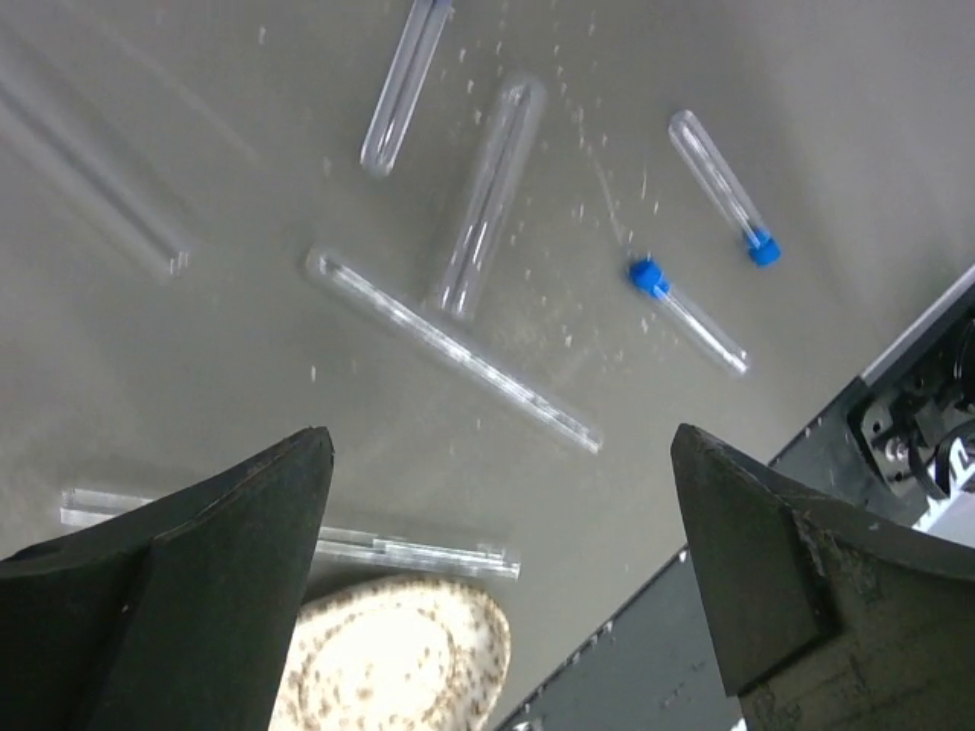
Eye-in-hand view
1. To help a person at the camera spot the round speckled disc at pixel column 404, row 654, should I tell them it's left or right of the tube at pixel column 692, row 140?
1) left
2) right
1
2. If the gripper closed right now aiming at the blue-capped vial at pixel column 648, row 277, on which side of the gripper, from the camera's view, would the blue-capped vial at pixel column 648, row 277 be left behind, left or right?
1) left
2) right
2
3. With a gradient filter shading the lower part of the frame, which of the round speckled disc at pixel column 404, row 654 or the blue-capped vial at pixel column 648, row 277 receives heavier shading?
1) the round speckled disc
2) the blue-capped vial
1
4. If this photo were mirrored left to right, would the tube at pixel column 692, row 140 end up on the right half?
1) no
2) yes
1
5. Trimming the image from the bottom edge upward, which of the blue-capped vial at pixel column 648, row 277 or the round speckled disc at pixel column 404, row 654 stays visible longer?
1) the blue-capped vial
2) the round speckled disc
1
